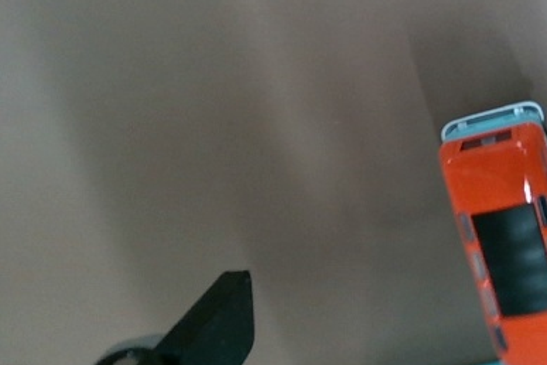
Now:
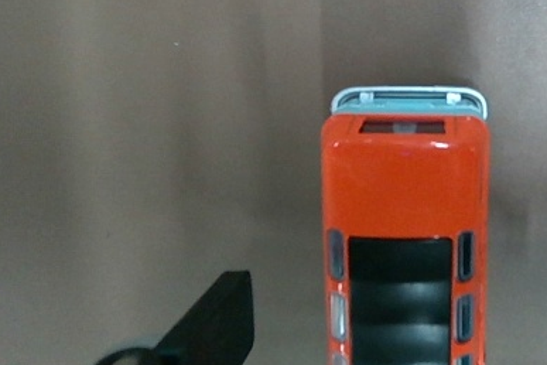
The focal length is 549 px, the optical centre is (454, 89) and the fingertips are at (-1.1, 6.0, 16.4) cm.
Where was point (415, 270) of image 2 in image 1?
[516, 226]
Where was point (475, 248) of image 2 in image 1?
out of view
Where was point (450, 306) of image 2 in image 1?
[543, 244]
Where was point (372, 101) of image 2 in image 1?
[466, 127]
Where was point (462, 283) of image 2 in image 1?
out of view
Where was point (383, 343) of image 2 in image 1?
[509, 275]
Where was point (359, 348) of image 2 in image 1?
[496, 282]
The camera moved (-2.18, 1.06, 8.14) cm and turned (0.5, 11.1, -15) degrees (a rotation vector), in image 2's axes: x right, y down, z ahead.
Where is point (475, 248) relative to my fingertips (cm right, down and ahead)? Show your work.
Same point in image 1: out of view, so can't triangulate
Depth by eye ≈ 14.5 cm
Right of the camera = (x - centre x) * depth / focal length = (475 - 454) * 14.5 / 549 = 0.6 cm
Down from the camera = (y - centre y) * depth / focal length = (248 - 89) * 14.5 / 549 = 4.2 cm
From the fingertips = (right, down, depth) - fingertips = (0.6, 4.2, 14.5) - (-1.1, 6.0, 16.4) = (1.7, -1.8, -1.9) cm
Is that point where the fingertips would close? no
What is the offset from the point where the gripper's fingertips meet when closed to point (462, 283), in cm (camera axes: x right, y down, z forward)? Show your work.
Same point in image 1: out of view, so can't triangulate
Depth by eye ≈ 14.4 cm
Right of the camera = (x - centre x) * depth / focal length = (462 - 454) * 14.4 / 549 = 0.2 cm
Down from the camera = (y - centre y) * depth / focal length = (283 - 89) * 14.4 / 549 = 5.1 cm
From the fingertips = (right, down, depth) - fingertips = (0.2, 5.1, 14.4) - (-1.1, 6.0, 16.4) = (1.3, -0.9, -2.0) cm
Is that point where the fingertips would close? maybe
